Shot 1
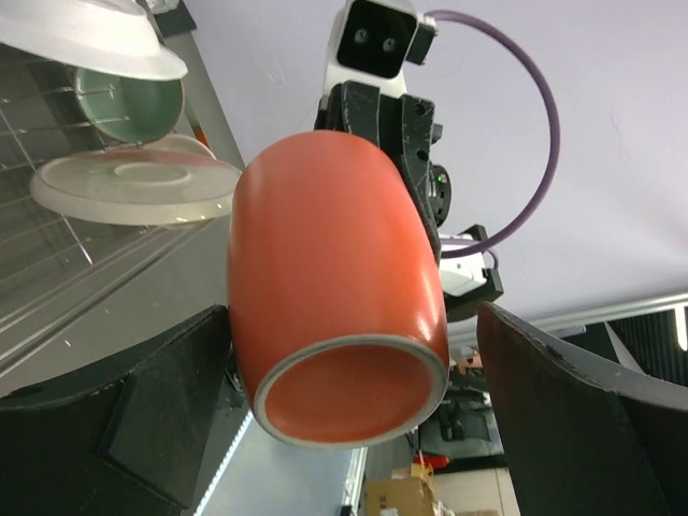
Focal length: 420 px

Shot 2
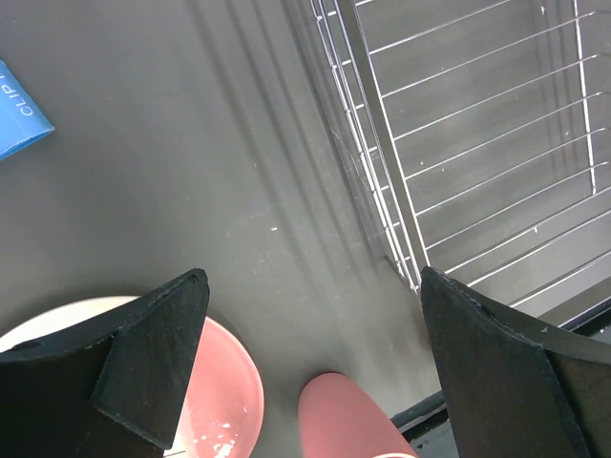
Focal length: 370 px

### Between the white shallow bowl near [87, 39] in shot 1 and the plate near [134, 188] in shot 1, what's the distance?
Around 13.0 centimeters, point to point.

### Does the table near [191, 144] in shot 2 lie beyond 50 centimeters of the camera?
No

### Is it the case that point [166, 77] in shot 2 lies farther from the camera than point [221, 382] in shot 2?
No

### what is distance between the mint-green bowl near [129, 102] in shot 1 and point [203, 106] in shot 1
~31.8 centimeters

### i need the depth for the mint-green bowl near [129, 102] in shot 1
About 50.5 centimeters from the camera.

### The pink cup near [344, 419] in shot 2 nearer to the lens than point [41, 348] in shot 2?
No

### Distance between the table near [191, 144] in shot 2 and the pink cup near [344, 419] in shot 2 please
About 22.0 centimeters apart.

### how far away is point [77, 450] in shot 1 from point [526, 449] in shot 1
9.8 centimeters or so.

